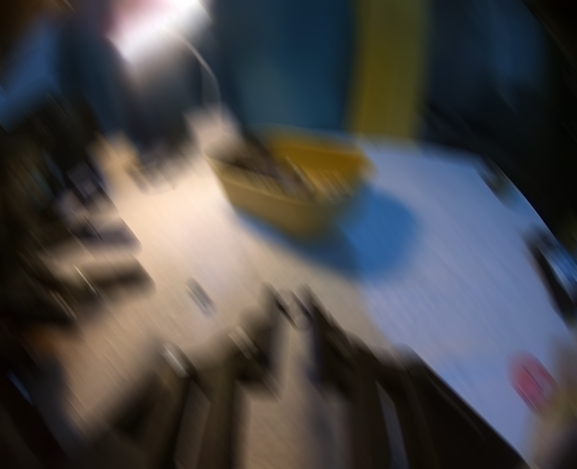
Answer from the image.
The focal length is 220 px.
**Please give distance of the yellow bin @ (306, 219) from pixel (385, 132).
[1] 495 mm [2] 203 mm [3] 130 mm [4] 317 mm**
4

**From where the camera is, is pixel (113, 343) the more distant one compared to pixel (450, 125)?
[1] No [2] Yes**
1

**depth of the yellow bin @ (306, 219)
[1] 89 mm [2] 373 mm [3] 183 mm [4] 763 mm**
3

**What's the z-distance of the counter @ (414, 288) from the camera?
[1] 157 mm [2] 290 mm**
1

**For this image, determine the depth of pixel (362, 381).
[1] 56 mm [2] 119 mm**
1

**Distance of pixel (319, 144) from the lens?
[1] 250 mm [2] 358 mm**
1

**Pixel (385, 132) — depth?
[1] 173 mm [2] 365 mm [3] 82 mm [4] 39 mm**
2

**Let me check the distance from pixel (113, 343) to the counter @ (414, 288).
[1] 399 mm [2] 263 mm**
2

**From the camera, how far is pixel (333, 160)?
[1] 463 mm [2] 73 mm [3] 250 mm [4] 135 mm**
3

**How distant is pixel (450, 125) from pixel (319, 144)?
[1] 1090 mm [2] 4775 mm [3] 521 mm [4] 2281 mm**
3

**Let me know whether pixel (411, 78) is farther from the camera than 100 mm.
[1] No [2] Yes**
2

